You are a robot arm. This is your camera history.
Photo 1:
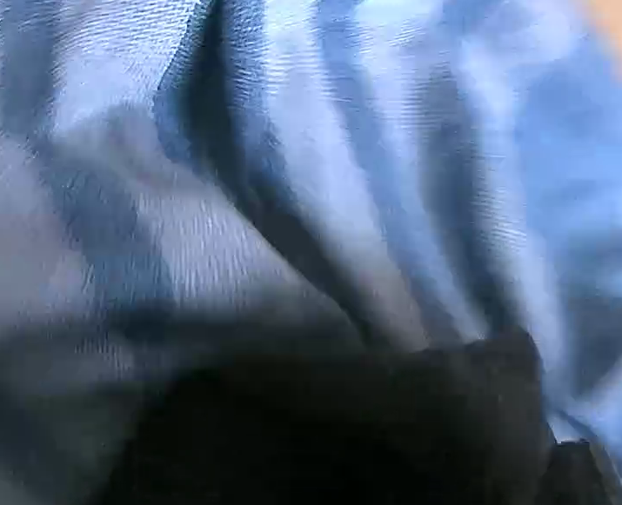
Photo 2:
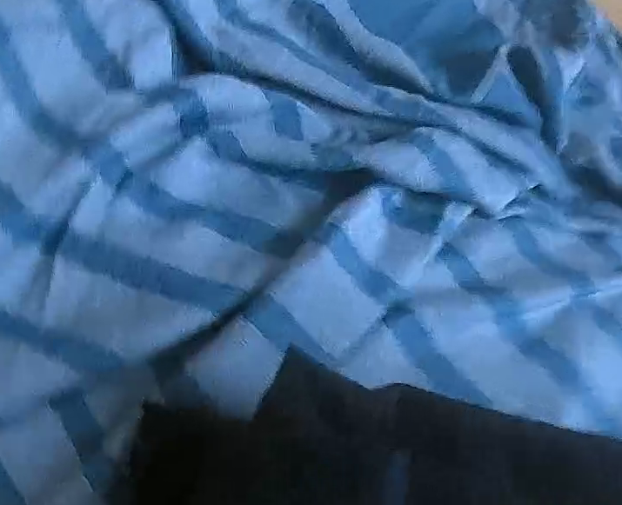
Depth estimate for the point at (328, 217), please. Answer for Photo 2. approx. 0.227 m
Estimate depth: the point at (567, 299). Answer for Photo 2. approx. 0.238 m
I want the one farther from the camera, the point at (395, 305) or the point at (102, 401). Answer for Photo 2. the point at (395, 305)
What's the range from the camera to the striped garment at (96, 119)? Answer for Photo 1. approx. 0.108 m
